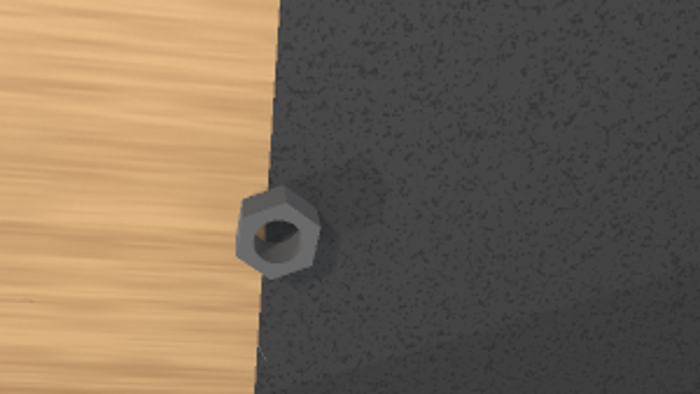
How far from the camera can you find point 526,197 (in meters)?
0.208

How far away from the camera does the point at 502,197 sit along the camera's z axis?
20.7cm

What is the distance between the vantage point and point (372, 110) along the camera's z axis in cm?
19.1

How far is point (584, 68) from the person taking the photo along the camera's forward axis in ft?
0.635

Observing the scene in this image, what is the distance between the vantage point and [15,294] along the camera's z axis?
201mm

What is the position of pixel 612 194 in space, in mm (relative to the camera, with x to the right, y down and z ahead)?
(69, 0, 211)

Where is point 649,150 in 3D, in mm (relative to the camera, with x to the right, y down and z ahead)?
(77, -12, 207)

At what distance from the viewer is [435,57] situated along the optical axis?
187 mm

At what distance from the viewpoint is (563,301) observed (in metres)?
0.225

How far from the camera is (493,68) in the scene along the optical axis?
19.0cm

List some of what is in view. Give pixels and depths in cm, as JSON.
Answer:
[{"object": "nut", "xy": [285, 250], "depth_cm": 19.9}]
